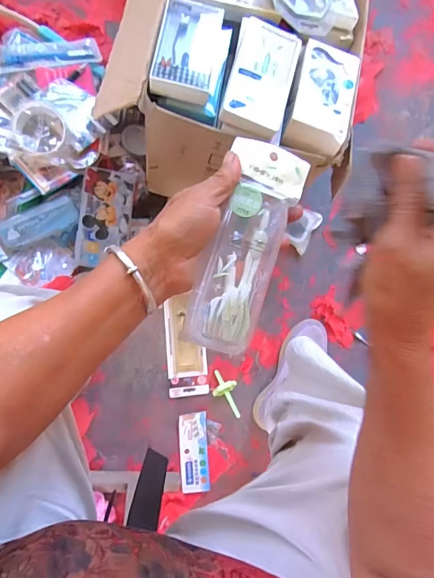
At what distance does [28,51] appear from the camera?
69.5 cm

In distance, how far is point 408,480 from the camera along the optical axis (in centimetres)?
25.5

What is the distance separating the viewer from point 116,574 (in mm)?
217

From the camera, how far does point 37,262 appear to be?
2.261 feet

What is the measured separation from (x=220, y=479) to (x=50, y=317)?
61.1 cm

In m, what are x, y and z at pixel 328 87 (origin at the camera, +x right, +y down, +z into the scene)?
(0.153, -0.276, 0.519)

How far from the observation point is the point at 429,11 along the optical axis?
0.871 meters

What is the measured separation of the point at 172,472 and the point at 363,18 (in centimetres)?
82.6

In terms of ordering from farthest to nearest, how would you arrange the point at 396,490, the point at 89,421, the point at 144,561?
1. the point at 89,421
2. the point at 396,490
3. the point at 144,561

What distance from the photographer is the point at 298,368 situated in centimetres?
63.3

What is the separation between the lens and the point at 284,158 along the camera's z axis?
1.048 feet

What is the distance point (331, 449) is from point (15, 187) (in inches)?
26.75

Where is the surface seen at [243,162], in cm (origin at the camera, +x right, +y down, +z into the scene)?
(2.1, -10.4, 31.1)

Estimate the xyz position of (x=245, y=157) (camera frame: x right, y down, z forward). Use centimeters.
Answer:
(2.4, -10.9, 31.2)

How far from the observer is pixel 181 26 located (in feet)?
1.667

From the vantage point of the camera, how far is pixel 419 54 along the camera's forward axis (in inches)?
34.42

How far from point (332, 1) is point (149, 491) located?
0.696 metres

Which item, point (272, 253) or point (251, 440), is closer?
point (272, 253)

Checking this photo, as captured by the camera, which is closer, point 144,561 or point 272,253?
point 144,561

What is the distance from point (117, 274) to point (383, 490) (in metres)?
0.243

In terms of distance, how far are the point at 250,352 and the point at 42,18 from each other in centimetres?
77.2

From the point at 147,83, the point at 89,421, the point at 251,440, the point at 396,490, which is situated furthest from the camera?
the point at 251,440

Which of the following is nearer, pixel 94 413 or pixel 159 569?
pixel 159 569
